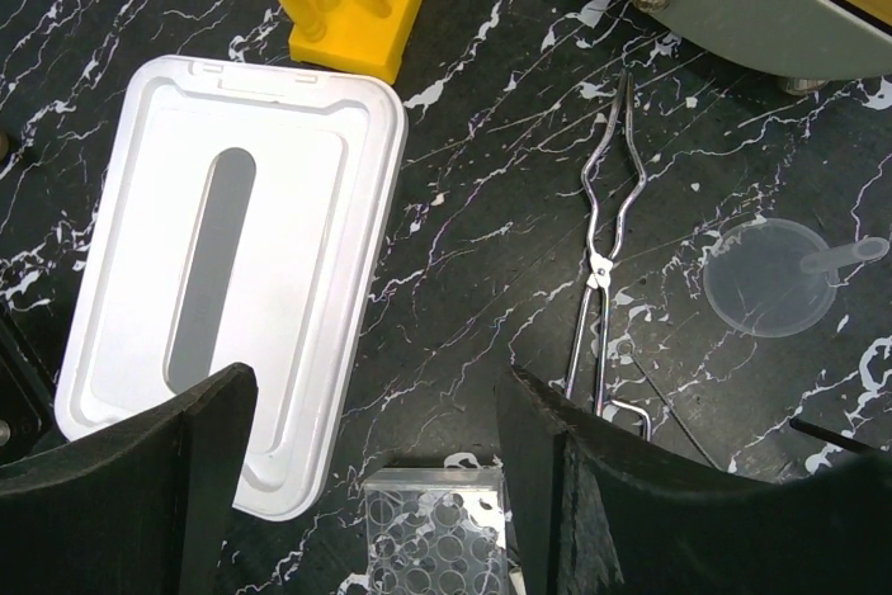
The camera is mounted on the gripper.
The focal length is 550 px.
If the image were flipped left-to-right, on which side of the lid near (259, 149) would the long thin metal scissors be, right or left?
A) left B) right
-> A
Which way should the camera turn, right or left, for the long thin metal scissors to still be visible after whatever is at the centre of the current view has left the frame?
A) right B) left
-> A
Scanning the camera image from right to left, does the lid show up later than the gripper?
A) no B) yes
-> B
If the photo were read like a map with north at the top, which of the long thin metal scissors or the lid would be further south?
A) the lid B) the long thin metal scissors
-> B
